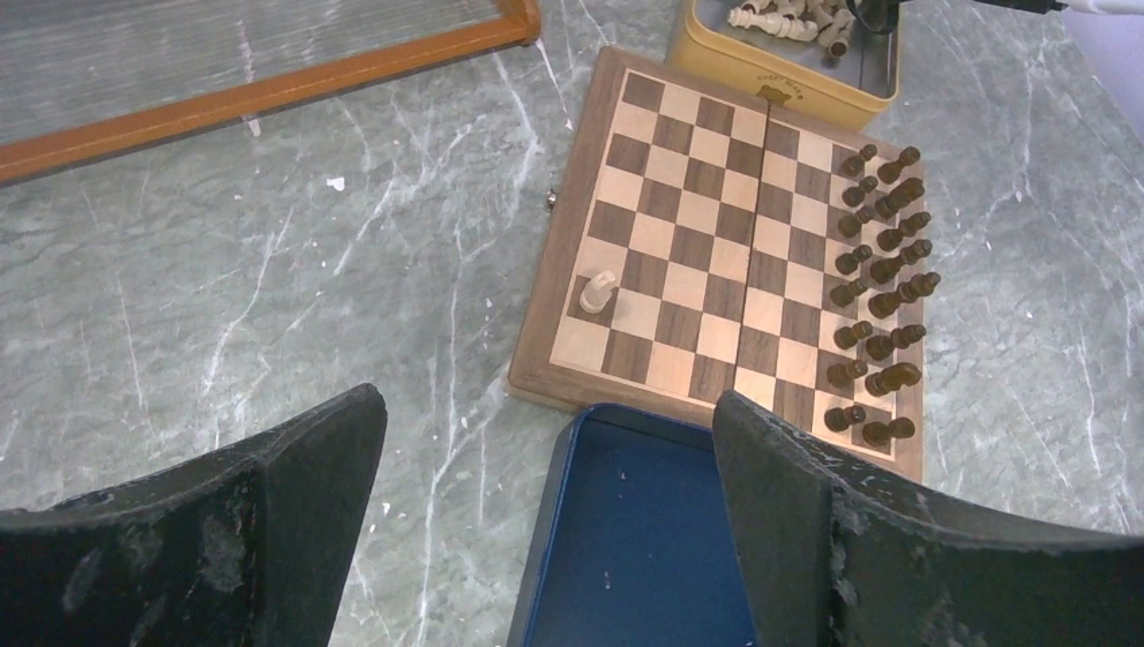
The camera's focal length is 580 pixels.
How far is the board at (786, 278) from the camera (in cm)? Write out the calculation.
Physical size ≈ 28.8 cm
Edges: (552, 218), (922, 313)
Apparent size = √((922 − 552)² + (313 − 218)²) = 382 px
Depth = focal length × physical size ÷ apparent size = 580 × 28.8 ÷ 382 = 43.7 cm
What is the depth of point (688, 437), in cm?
36.6
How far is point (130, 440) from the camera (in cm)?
32.7
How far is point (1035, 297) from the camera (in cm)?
49.8
